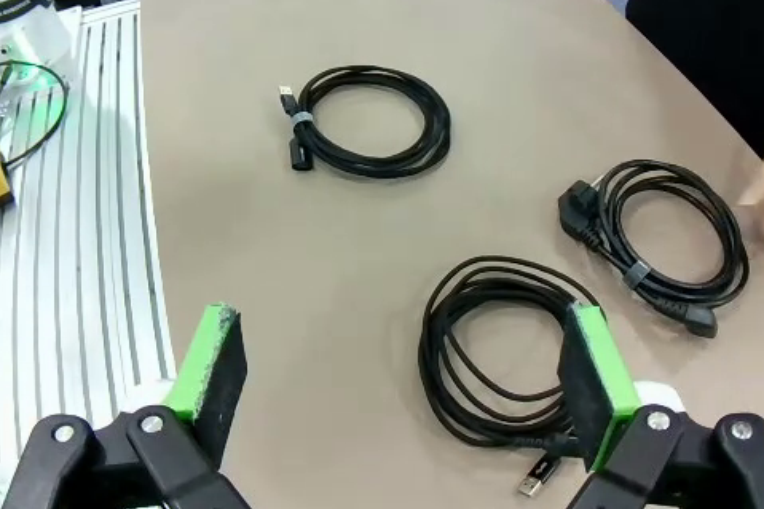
Q1. Say the depth of the plug at (579,205). [m]
A1. 0.461 m

Q2. Measure the width of the plug at (579,205) from the image. [m]
A2. 0.033 m

